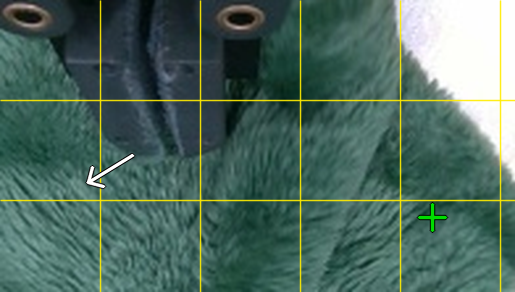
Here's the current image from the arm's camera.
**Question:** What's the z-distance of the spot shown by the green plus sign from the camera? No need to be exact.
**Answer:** 5 inches

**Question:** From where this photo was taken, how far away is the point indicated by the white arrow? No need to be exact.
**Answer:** 4 inches

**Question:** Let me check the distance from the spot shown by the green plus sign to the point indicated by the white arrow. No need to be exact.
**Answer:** 3 inches

